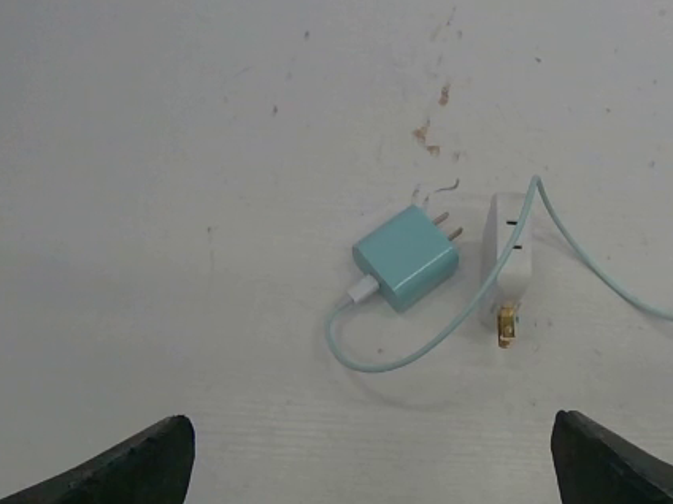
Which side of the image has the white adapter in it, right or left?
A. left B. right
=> B
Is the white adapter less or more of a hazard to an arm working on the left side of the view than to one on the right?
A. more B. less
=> B
